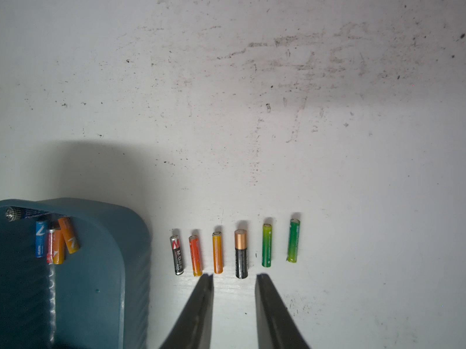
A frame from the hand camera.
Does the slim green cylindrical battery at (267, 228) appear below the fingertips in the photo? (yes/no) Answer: No.
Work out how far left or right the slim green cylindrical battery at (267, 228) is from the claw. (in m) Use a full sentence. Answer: To line the gripper up with the slim green cylindrical battery at (267, 228), it needs to move 0.040 m to the right.
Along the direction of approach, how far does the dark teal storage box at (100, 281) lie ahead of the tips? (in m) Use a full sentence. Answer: The along-axis distance from the fingertips to the dark teal storage box works out to 0.103 m.
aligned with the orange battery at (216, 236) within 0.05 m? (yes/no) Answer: No
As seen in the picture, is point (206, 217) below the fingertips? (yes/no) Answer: No.
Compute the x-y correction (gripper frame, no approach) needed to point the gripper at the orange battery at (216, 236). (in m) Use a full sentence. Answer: The sideways and vertical offset from the gripper's axis to the orange battery at (216, 236) is 0.015 m to the left and 0.068 m down.
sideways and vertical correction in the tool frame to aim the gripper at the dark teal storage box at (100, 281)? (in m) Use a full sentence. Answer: In gripper coordinates, pointing the fingers straight at the dark teal storage box at (100, 281) calls for a shift of 0.166 m to the left and 0.138 m down.
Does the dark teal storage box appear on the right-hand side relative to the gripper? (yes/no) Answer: No
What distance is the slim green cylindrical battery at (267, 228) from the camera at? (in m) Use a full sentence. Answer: Looking through the camera, the slim green cylindrical battery at (267, 228) is about 0.211 m away.
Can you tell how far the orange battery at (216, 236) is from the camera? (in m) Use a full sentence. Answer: The camera's distance to the orange battery at (216, 236) comes out to 0.218 m.
